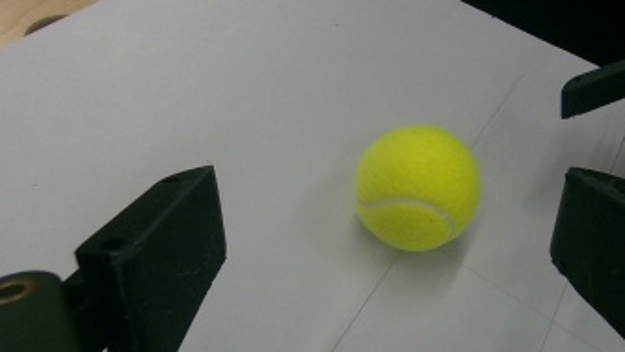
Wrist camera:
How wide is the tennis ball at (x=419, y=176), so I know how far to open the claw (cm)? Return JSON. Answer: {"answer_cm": 6.2}
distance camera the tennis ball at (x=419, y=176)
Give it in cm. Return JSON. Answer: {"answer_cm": 18.8}
